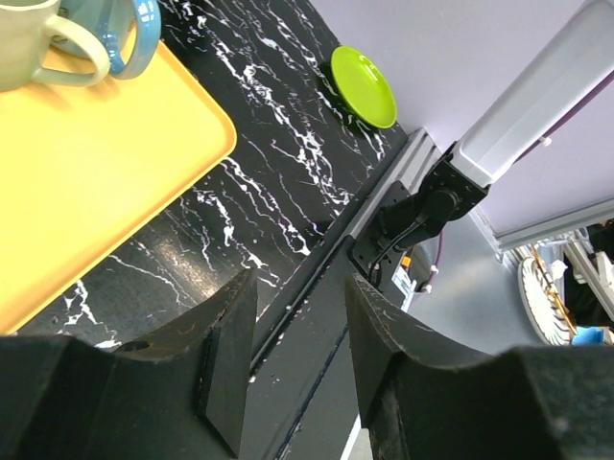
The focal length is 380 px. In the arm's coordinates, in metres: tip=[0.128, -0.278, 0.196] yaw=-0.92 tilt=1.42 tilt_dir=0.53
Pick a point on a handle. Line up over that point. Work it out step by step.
Handle: at (56, 26)
Where the gripper would land: (147, 352)
Gap right in the image: about -0.123 m
Gap up in the image: about 0.173 m
Image right, in the arm's axes = (cos(yaw), sin(yaw)) = (cos(-0.92), sin(-0.92)) = (0.606, -0.796)
Image up, in the arm's axes = (-sin(yaw), cos(yaw)) = (0.796, 0.606)
Move = gap right * image right + gap up * image up = -0.123 * (0.606, -0.796) + 0.173 * (0.796, 0.606) = (0.063, 0.203) m
New position = tip + move = (0.128, -0.278) + (0.063, 0.203) = (0.191, -0.075) m
Length of the move = sqrt(0.063^2 + 0.203^2) = 0.213 m
Lined up before moving (within 0.02 m)? 0.213 >= 0.02, so no
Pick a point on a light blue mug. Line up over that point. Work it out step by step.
Light blue mug: at (109, 19)
Where the gripper would land: (147, 352)
Gap right in the image: about -0.101 m
Gap up in the image: about 0.230 m
Image right, in the arm's axes = (cos(yaw), sin(yaw)) = (cos(-0.92), sin(-0.92)) = (0.606, -0.796)
Image up, in the arm's axes = (-sin(yaw), cos(yaw)) = (0.796, 0.606)
Move = gap right * image right + gap up * image up = -0.101 * (0.606, -0.796) + 0.230 * (0.796, 0.606) = (0.122, 0.220) m
New position = tip + move = (0.128, -0.278) + (0.122, 0.220) = (0.250, -0.058) m
Length of the move = sqrt(0.122^2 + 0.220^2) = 0.252 m
Lined up before moving (within 0.02 m)? 0.252 >= 0.02, so no
